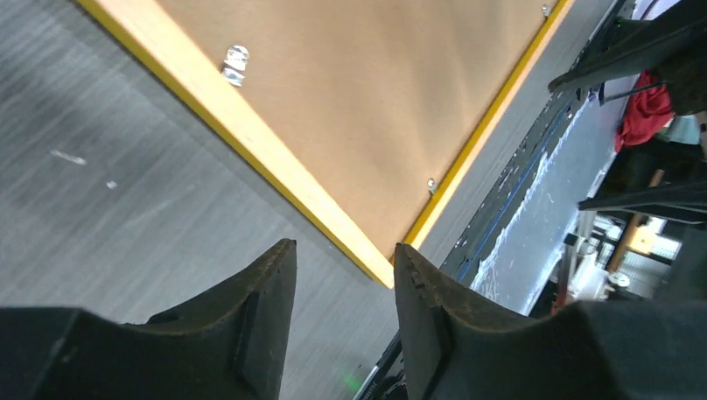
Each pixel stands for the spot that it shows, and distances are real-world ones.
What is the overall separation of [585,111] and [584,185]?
0.873 ft

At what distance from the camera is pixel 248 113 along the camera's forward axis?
165 mm

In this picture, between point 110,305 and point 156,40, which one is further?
point 110,305

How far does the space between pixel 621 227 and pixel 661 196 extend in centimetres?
296.1

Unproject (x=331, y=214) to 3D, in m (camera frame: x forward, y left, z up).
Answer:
(0.225, 0.013, -0.008)

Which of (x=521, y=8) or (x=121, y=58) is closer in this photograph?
(x=121, y=58)

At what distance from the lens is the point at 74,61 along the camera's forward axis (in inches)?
5.00

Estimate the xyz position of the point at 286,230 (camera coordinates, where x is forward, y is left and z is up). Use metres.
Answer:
(0.228, 0.041, -0.019)

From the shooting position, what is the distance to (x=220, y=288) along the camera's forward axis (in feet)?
0.308

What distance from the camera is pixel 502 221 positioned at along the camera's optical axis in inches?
19.96

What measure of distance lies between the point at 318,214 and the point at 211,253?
2.40 inches

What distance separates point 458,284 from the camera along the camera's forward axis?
0.097 meters

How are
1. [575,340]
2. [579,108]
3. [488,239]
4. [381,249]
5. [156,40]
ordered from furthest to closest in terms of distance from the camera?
[579,108], [488,239], [381,249], [156,40], [575,340]

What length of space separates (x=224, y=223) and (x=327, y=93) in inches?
3.45

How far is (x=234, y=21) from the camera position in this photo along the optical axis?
15.4cm

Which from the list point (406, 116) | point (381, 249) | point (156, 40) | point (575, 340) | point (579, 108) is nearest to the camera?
point (575, 340)

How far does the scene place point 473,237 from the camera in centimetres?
46.0

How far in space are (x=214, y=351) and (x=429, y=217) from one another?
0.270 meters

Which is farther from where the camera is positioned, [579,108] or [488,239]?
[579,108]

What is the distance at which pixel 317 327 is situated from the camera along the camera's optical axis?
28.6 cm

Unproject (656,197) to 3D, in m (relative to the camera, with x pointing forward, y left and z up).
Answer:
(0.220, -0.177, 0.002)

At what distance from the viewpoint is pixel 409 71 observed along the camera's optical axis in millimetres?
248

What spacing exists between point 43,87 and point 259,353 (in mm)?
114
